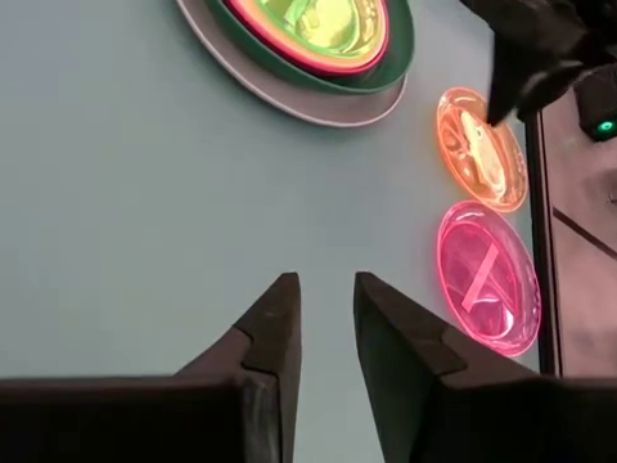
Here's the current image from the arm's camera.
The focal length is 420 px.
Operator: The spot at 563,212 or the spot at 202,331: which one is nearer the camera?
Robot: The spot at 202,331 is closer to the camera.
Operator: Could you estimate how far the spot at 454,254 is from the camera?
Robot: It's about 16.5 inches away.
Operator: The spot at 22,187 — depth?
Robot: Close to 8.7 inches.
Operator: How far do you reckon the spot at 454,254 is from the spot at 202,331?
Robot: About 10.6 inches.
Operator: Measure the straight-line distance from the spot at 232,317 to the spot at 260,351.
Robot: 8.2 inches
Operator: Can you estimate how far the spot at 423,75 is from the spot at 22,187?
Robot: My estimate is 16.9 inches.
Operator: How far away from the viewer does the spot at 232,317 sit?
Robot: About 10.5 inches from the camera.
